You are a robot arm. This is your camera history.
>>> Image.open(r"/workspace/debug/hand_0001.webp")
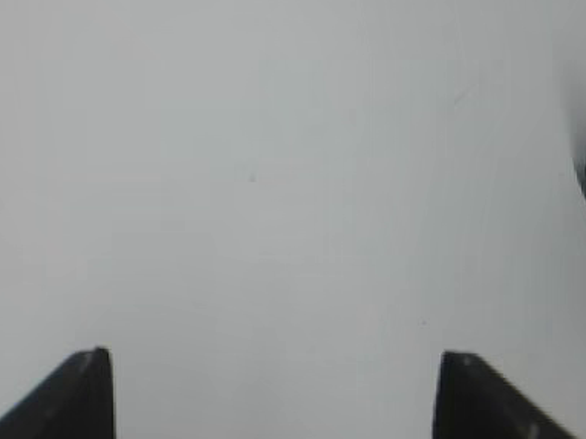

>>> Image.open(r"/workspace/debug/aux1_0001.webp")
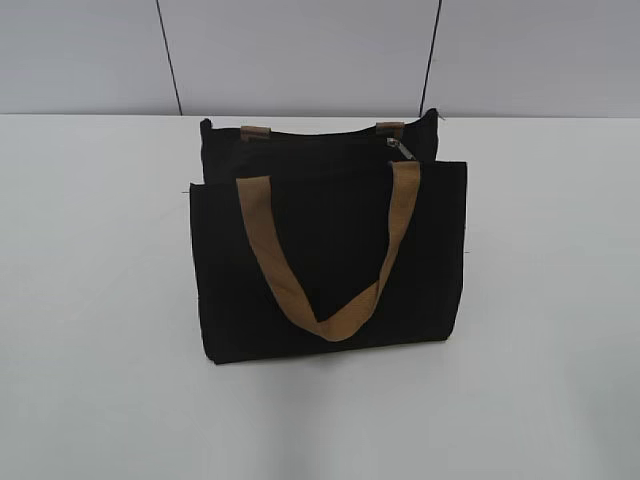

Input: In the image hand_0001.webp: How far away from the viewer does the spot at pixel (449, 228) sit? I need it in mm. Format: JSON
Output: {"answer_mm": 460}
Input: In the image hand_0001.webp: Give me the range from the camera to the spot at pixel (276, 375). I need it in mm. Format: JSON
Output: {"answer_mm": 386}
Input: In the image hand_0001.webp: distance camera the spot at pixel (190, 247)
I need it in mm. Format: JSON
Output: {"answer_mm": 433}
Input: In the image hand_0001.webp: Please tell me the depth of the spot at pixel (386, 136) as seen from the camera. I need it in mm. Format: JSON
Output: {"answer_mm": 508}
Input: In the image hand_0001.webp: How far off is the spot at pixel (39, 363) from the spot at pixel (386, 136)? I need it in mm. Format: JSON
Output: {"answer_mm": 265}
